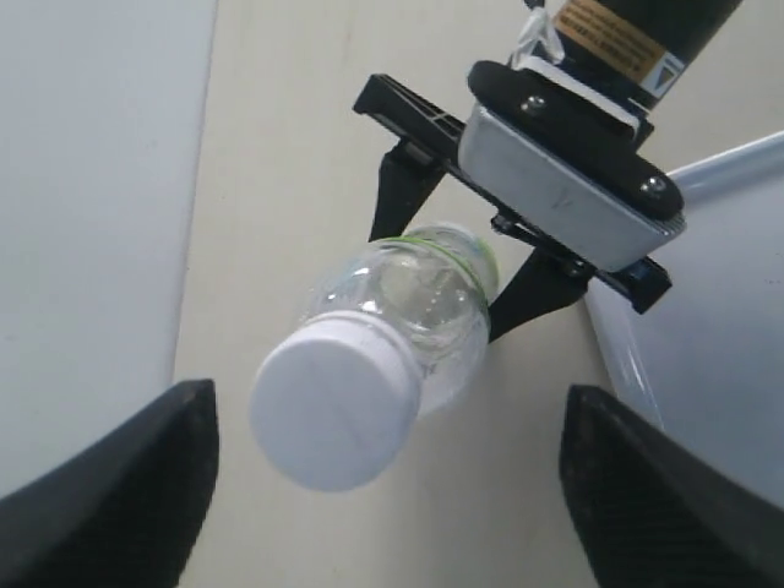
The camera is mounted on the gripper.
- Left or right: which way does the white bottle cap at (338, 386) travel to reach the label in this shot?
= right
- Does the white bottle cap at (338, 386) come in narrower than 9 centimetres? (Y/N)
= Y.
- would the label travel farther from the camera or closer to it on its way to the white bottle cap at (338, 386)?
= closer
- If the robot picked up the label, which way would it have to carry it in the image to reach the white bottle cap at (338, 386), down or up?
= down
